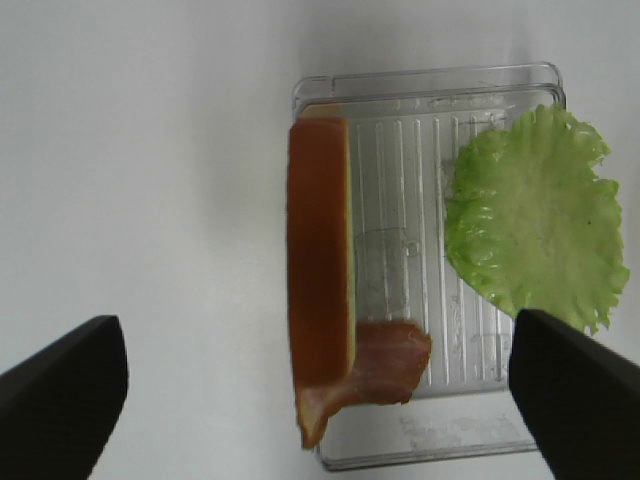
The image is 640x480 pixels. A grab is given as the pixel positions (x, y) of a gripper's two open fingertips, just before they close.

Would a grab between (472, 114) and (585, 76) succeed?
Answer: No

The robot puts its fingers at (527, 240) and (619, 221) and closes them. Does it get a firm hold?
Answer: Yes

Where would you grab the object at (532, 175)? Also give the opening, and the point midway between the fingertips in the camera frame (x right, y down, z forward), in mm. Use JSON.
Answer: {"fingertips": [[458, 284], [624, 186]], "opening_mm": 89, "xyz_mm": [103, 8, 230]}

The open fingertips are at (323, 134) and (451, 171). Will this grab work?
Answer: No

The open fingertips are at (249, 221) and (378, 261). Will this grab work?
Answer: Yes

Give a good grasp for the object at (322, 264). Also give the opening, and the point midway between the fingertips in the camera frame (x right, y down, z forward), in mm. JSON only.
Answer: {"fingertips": [[252, 241], [374, 239]], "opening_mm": 43, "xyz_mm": [-1, 8, 174]}

